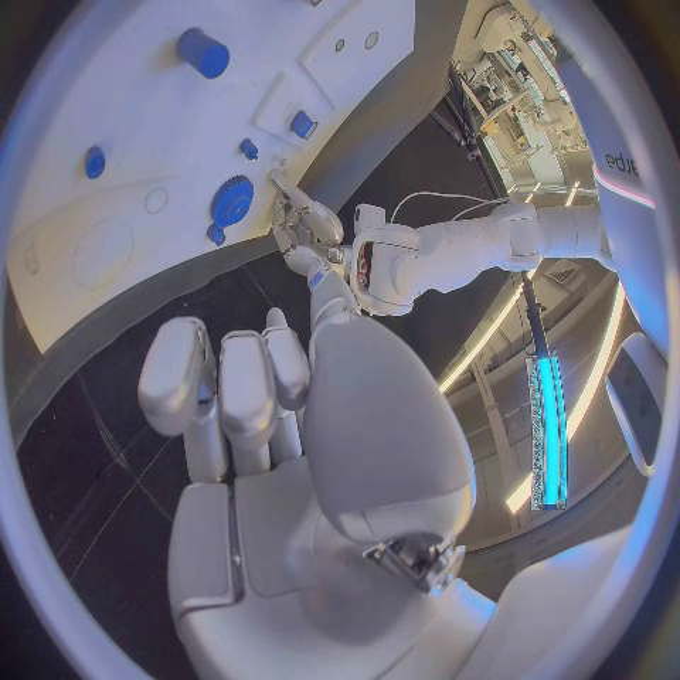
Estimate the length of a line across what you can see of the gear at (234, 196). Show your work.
Actual size ≈ 5.8 cm
Edge pixels: (219, 226), (244, 177)
Size in pixels = √((244 − 219)² + (226 − 177)²) = 55 px
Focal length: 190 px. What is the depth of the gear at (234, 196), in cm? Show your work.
Depth = focal length × actual size / size in pixels = 190 × 5.8 / 55 = 20.0 cm
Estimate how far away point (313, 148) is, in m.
0.252
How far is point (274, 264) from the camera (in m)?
0.935
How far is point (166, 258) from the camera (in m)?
0.172
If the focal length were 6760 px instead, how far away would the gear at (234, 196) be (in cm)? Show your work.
Depth = focal length × actual size / size in pixels = 6760 × 5.8 / 55 = 712.9 cm
